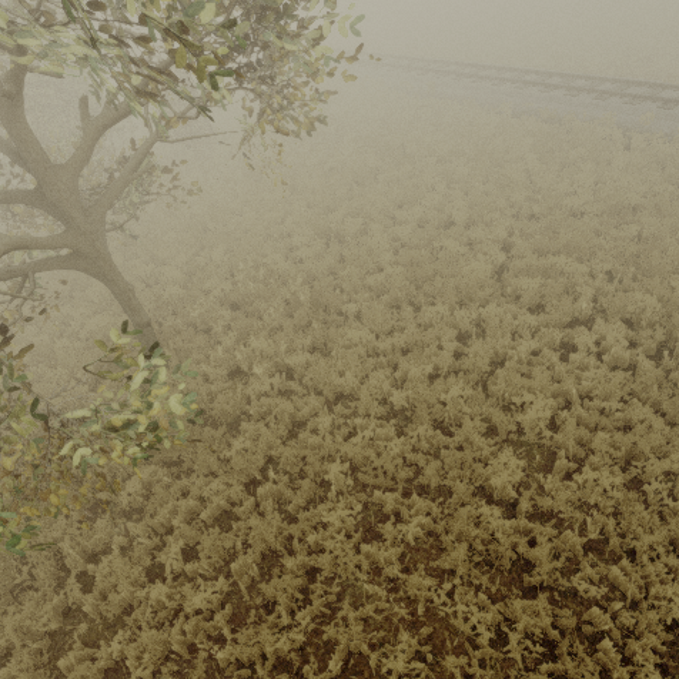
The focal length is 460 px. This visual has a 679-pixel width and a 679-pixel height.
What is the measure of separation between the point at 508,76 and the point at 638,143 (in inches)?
367

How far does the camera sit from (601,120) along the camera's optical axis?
16192 mm

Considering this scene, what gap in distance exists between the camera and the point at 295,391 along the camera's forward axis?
9242mm

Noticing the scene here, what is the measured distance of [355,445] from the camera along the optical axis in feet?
25.5

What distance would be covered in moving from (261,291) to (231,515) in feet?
18.5

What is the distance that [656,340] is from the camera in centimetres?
851

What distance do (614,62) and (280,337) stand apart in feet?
77.0

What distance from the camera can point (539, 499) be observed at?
6376 mm

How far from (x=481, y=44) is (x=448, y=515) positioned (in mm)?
30766

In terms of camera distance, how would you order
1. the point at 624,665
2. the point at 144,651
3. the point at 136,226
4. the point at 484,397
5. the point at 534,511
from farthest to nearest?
the point at 136,226 > the point at 484,397 > the point at 534,511 > the point at 144,651 > the point at 624,665

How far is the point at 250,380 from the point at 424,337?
362 cm

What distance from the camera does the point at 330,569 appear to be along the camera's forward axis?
632 centimetres

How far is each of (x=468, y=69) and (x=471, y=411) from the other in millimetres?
22500

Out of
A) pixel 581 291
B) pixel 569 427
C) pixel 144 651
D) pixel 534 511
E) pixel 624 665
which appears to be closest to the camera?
pixel 624 665

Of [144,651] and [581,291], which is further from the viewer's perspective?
[581,291]

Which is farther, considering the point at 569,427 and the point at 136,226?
the point at 136,226

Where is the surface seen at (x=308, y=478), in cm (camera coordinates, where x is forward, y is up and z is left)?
(705, -220, 48)

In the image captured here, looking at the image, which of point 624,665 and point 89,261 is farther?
point 89,261

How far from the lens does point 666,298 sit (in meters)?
8.94

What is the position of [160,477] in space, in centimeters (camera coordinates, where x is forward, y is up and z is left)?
(771, -237, 305)

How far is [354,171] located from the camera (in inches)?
634

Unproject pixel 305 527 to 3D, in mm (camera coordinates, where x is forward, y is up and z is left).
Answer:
(6397, -2705, 479)

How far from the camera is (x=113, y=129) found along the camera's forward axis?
68.7ft
